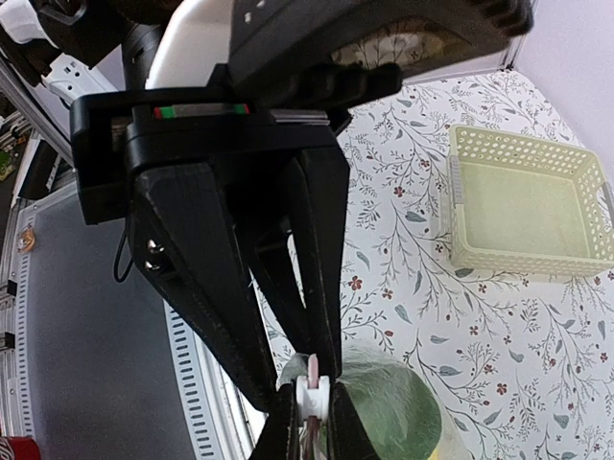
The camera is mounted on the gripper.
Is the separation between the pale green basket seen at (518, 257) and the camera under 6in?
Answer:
No.
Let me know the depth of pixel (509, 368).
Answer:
Close to 36cm.
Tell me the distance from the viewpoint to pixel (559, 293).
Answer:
The camera is 39cm from pixel (559, 293).
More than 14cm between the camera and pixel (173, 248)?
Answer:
No.
